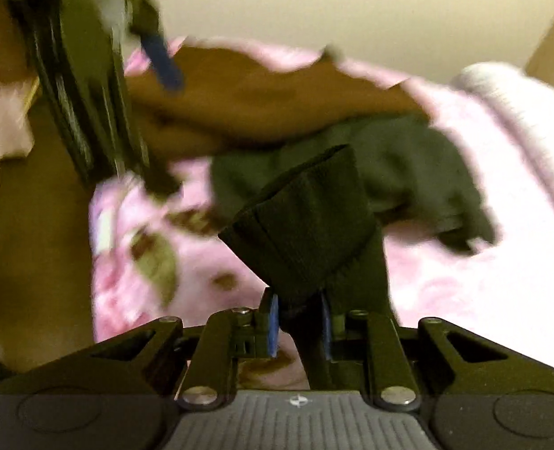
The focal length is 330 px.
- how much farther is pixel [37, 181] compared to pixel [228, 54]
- around 47.5 cm
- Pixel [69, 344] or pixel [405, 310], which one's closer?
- pixel [405, 310]
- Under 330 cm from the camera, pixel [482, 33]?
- yes
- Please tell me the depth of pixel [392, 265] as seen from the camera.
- around 38.9 cm
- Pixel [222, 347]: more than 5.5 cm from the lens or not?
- yes
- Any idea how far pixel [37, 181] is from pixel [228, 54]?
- around 90.2 cm
